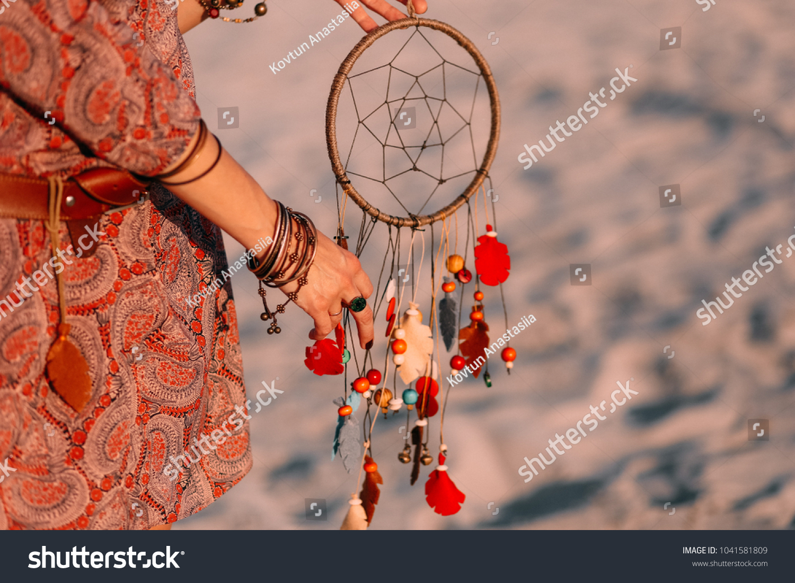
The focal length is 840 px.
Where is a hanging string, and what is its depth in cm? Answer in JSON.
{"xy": [54, 236], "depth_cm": 71.8}
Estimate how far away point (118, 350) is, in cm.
78.8
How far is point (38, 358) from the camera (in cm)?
73.7
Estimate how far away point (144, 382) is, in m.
0.82
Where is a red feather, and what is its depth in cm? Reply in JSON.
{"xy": [443, 492], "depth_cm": 98.2}
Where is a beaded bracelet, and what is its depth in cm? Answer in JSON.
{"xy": [284, 260], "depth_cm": 78.0}
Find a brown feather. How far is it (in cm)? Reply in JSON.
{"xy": [68, 371], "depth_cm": 74.1}
